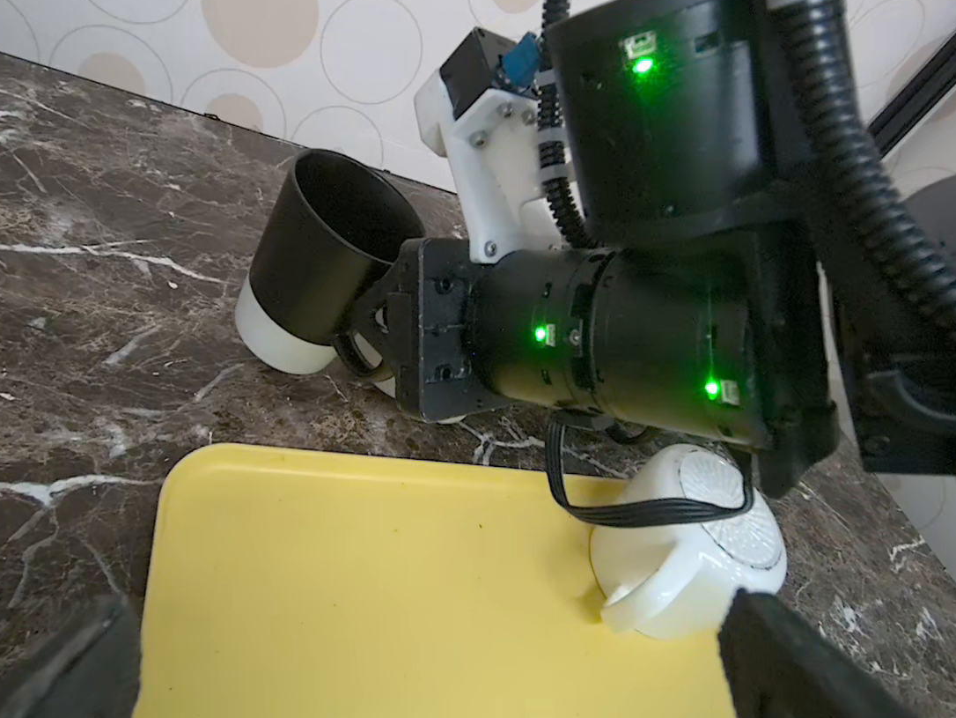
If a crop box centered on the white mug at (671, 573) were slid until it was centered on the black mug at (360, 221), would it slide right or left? left
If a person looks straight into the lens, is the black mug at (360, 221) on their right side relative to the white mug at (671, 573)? yes
